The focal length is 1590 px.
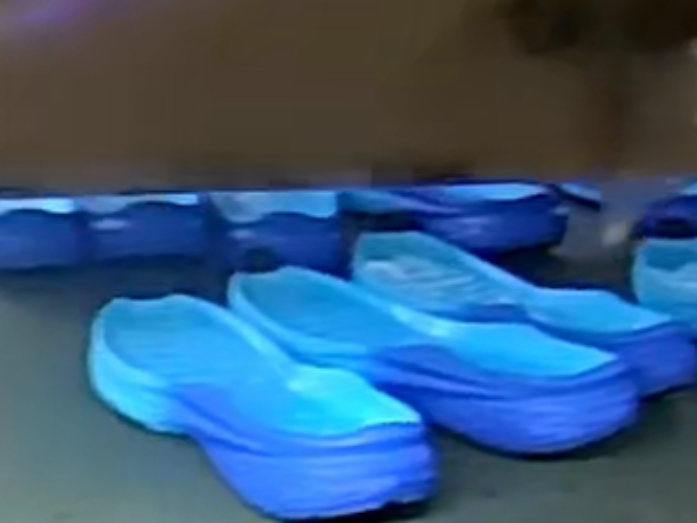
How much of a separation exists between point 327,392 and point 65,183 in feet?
1.522

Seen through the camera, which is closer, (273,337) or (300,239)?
(273,337)

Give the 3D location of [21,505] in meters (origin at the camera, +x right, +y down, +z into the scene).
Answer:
(-0.136, 0.101, 0.653)

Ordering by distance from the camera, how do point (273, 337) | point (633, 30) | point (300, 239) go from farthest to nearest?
point (300, 239) > point (273, 337) > point (633, 30)

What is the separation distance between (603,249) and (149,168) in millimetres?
849

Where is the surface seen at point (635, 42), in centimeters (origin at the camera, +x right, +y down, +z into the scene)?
(5.5, -4.2, 31.1)

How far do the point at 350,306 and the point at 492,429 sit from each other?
0.155 meters

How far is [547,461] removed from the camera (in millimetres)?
743

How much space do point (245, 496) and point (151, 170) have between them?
1.317 feet

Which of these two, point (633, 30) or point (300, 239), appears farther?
point (300, 239)

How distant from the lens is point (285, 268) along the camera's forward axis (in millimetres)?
919

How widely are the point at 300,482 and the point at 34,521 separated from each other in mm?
111

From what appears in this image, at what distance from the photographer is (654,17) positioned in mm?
312

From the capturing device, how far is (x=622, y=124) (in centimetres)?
31.4

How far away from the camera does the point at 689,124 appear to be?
32.3 centimetres

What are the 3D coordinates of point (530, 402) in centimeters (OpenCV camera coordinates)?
(8.6, 6.7, 75.4)

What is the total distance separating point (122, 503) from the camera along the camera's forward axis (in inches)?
26.07

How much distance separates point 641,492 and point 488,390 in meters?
0.087

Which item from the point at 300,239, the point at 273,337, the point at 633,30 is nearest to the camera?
the point at 633,30

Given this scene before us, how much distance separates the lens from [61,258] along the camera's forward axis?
0.939 meters

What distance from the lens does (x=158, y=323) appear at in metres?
0.819

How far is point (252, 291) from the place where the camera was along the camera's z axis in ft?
2.902
